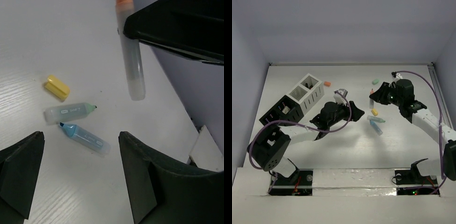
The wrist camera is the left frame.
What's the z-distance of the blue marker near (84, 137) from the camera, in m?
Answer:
The depth is 0.299 meters.
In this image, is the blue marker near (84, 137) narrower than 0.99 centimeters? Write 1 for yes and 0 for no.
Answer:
0
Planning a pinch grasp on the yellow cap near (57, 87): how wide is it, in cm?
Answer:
I'd put it at 2.4 centimeters.
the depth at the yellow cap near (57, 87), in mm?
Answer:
Somewhere near 293 millimeters.
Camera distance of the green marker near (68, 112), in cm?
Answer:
The camera is 29.5 centimeters from the green marker near (68, 112).
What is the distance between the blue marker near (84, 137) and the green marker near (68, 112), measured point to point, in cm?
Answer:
4.8 centimeters or so.
